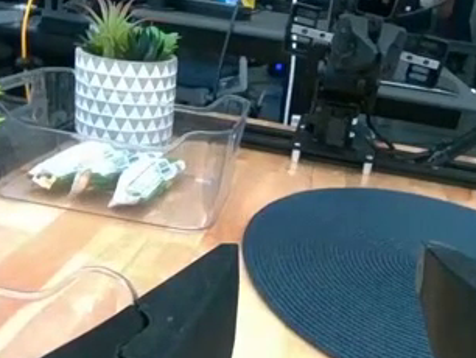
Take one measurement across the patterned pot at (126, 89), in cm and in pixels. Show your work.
Actual size ~ 12.6 cm
Edge pixels: (75, 94), (173, 101)
Apparent size = sqrt((173 - 75)**2 + (101 - 94)**2) = 98 px
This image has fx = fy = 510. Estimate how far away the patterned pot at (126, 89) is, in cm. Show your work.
Distance = focal length * actual size / apparent size = 510 * 12.6 / 98 = 65.6 cm
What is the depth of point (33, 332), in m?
0.342
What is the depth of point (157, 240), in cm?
48.2
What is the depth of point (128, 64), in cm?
62.9
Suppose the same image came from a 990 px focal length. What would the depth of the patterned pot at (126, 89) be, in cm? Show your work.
Distance = focal length * actual size / apparent size = 990 * 12.6 / 98 = 127.3 cm
